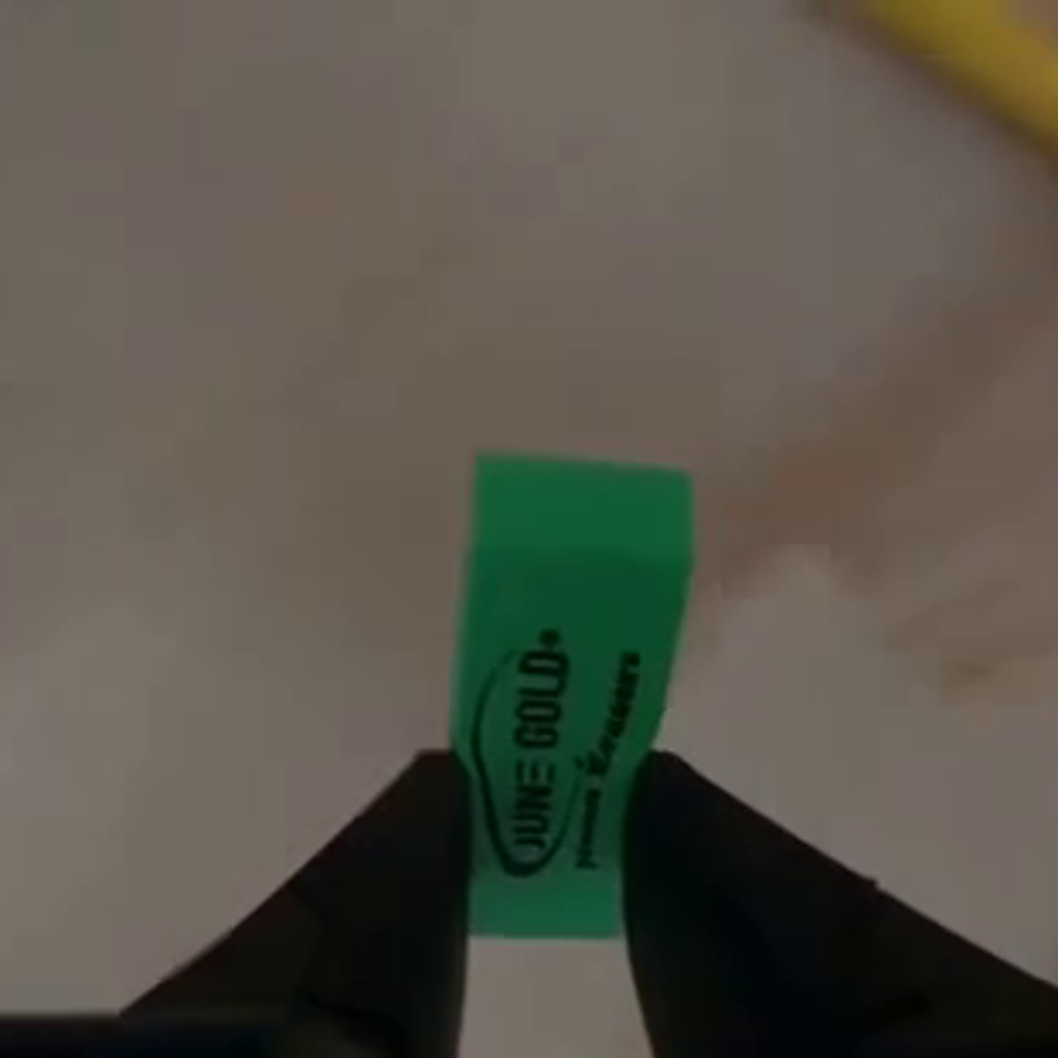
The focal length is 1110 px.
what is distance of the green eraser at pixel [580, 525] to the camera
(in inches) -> 3.6 inches
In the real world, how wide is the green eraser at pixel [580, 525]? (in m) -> 0.018 meters
